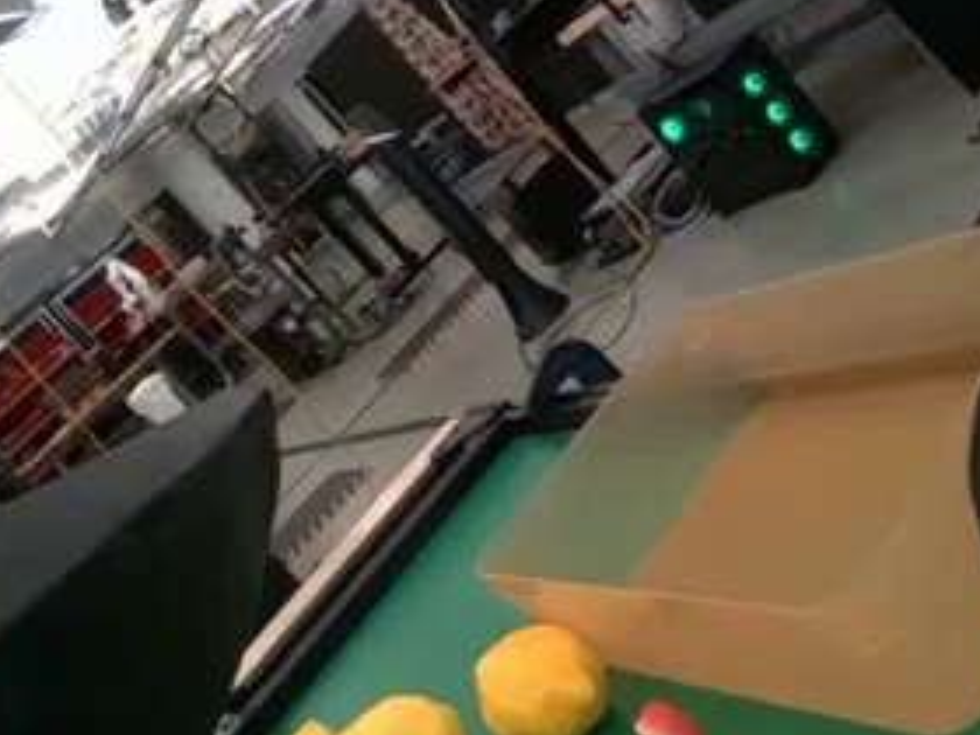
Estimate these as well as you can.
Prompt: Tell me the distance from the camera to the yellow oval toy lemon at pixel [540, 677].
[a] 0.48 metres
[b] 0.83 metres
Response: [a] 0.48 metres

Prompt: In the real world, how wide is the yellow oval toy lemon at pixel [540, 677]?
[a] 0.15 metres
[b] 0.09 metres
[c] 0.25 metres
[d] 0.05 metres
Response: [d] 0.05 metres

